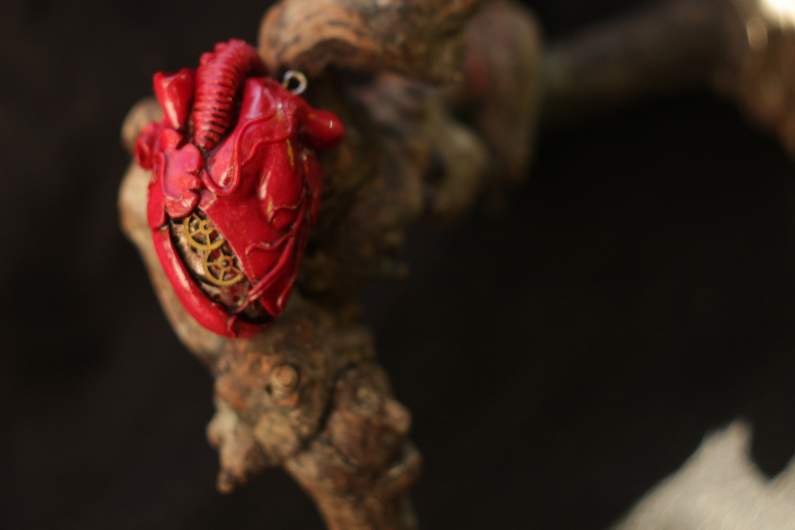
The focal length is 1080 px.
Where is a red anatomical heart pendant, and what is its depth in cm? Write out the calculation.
Pixel: (233, 185)
Edge pixels: (233, 40), (233, 336)
Size in the image = 336 - 40 = 296 px
Actual size ≈ 4.3 cm
Distance = focal length * actual size / size in the image = 1080 * 4.3 / 296 = 15.7 cm
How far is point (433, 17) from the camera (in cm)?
17.8
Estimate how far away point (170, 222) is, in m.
0.157
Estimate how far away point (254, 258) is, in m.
0.157
